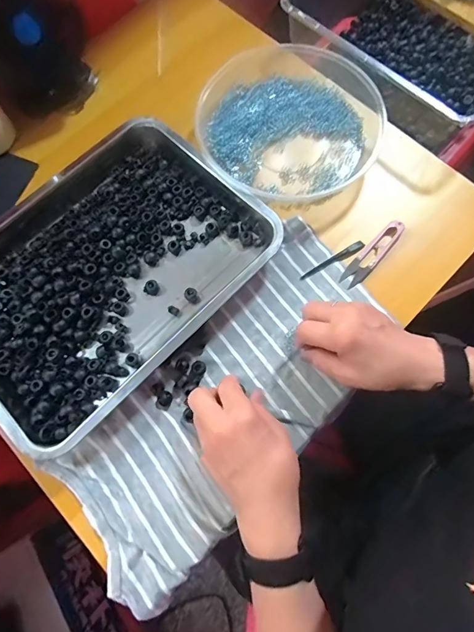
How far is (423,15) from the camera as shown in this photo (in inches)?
23.64

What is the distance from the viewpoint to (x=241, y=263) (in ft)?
1.495

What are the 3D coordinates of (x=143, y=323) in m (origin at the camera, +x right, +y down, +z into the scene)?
(-0.105, 0.008, 0.439)

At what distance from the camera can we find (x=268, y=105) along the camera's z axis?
1.625 ft

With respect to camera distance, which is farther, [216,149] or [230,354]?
[216,149]

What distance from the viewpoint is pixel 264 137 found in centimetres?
48.9

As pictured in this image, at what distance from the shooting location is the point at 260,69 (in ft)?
1.652

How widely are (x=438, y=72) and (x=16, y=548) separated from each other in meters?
1.063

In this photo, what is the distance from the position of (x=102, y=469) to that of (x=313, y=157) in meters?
0.436

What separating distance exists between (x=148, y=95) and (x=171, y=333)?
0.338 meters

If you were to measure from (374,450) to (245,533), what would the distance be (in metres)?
0.321

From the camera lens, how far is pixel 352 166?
1.563 ft

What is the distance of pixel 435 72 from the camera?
0.549 m

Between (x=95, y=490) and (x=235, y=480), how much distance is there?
158 millimetres

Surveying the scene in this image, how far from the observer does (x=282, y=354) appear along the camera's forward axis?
0.426 m

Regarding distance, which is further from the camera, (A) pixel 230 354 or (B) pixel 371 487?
(B) pixel 371 487

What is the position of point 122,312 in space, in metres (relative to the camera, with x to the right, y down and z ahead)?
(-0.129, -0.005, 0.442)

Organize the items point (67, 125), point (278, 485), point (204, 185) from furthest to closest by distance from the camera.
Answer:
point (67, 125)
point (204, 185)
point (278, 485)

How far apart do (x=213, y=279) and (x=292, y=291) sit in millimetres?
94

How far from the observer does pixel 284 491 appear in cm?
32.9

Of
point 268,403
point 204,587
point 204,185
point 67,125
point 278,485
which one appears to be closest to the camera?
point 278,485

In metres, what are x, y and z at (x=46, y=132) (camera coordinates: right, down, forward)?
(-0.255, -0.245, 0.517)
